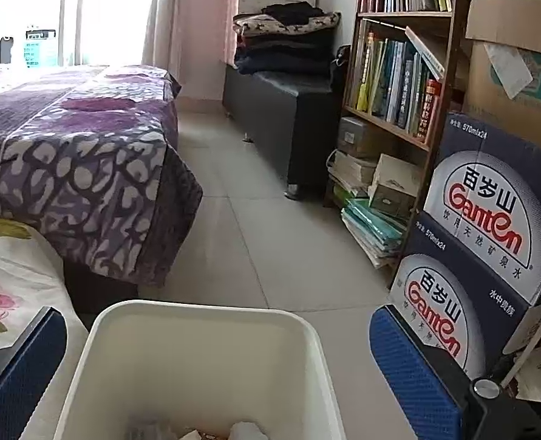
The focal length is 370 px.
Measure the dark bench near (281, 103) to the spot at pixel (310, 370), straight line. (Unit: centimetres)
111
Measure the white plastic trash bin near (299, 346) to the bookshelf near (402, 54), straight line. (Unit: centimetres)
87
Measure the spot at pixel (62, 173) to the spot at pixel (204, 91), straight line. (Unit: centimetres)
211
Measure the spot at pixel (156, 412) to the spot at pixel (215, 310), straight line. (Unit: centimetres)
19
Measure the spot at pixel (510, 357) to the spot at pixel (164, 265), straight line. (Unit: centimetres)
66
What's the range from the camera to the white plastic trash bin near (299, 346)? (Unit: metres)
0.38
